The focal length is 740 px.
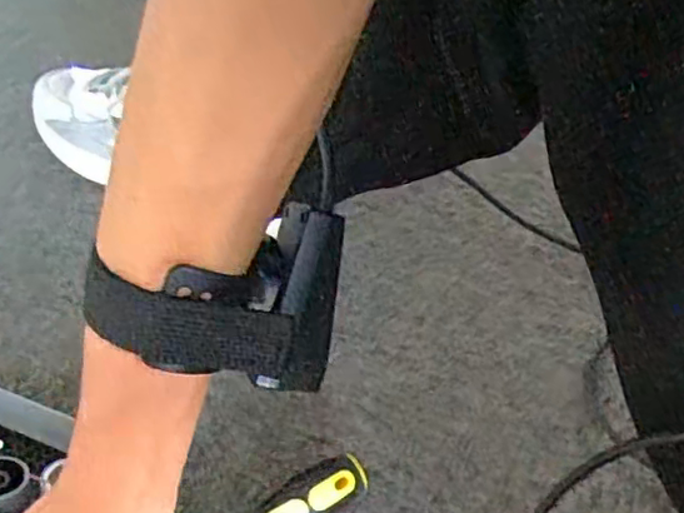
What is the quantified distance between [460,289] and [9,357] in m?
0.340

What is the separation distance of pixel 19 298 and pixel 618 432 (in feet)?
1.440

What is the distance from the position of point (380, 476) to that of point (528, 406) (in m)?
0.118

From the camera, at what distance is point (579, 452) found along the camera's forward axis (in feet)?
1.595

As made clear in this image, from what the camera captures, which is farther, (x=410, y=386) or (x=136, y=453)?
(x=410, y=386)

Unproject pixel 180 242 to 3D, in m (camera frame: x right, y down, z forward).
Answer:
(-0.049, -0.004, 0.222)

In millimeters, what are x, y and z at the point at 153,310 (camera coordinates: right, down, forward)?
(-58, 17, 224)

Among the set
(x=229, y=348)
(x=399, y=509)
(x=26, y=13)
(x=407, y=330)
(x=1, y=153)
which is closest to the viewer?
(x=229, y=348)

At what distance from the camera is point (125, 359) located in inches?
9.15

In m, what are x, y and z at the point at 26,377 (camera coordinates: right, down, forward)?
(-0.218, 0.084, 0.507)

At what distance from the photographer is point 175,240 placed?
0.727 ft

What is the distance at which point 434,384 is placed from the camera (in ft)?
1.705

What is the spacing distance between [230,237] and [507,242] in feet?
1.459

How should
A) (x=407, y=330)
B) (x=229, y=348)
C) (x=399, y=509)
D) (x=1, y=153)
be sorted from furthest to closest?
(x=1, y=153) > (x=407, y=330) > (x=399, y=509) > (x=229, y=348)

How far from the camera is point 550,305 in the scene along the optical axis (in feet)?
1.913

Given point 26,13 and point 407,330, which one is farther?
point 26,13

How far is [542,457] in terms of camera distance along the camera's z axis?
18.95 inches

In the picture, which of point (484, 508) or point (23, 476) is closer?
point (23, 476)

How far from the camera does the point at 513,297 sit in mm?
588

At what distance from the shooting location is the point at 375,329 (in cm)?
55.2

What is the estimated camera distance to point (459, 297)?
58.4 cm

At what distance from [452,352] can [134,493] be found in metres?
0.327

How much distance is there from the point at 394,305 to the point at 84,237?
26.1 cm
